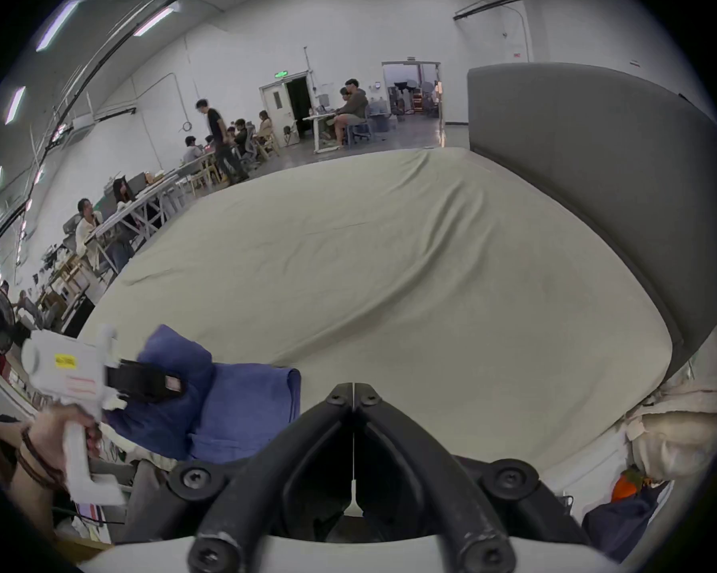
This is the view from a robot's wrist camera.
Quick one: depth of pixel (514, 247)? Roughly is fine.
Approx. 43cm

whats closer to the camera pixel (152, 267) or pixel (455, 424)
Pixel (455, 424)

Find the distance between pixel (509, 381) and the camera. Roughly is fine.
Approx. 24cm

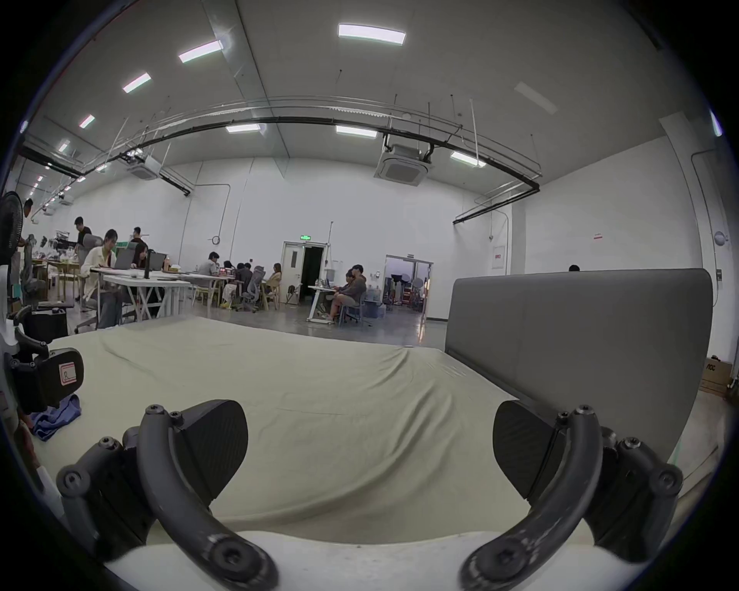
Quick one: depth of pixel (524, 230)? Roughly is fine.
Approx. 659cm

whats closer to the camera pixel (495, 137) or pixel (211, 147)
Pixel (495, 137)

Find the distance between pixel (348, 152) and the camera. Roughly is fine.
Approx. 637cm

